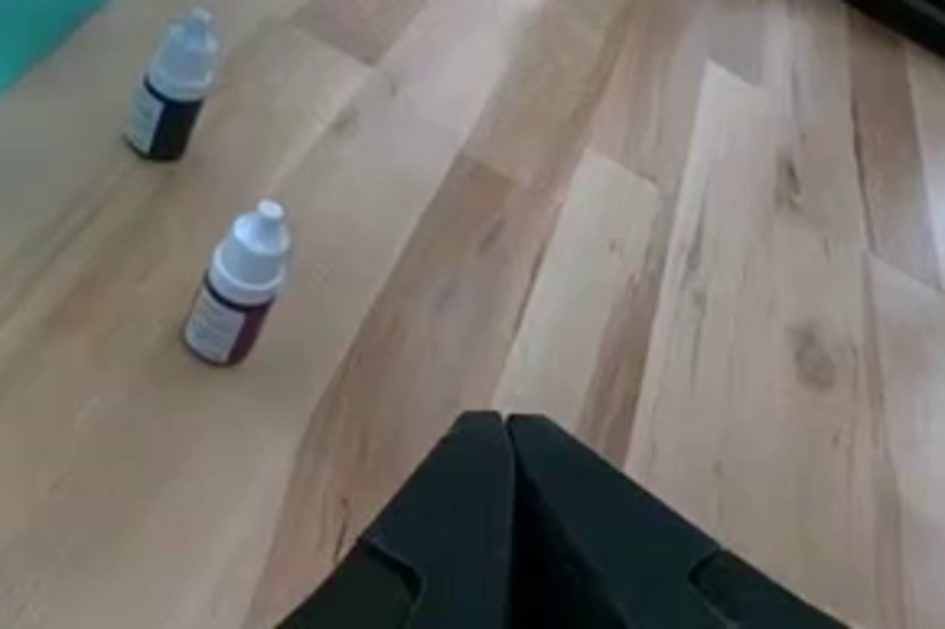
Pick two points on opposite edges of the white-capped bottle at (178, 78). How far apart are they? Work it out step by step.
Actual size ≈ 4.9 cm
Endpoints: (146, 157), (206, 12)
Size in pixels = √((206 - 146)² + (157 - 12)²) = 157 px
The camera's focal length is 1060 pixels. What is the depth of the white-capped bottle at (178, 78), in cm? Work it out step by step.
Depth = focal length · actual size / size in pixels = 1060 · 4.9 / 157 = 33.1 cm
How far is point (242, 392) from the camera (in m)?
0.277
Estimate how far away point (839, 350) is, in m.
0.411
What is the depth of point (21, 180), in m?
0.297
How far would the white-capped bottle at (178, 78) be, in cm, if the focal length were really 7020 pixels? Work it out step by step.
Depth = focal length · actual size / size in pixels = 7020 · 4.9 / 157 = 219.1 cm
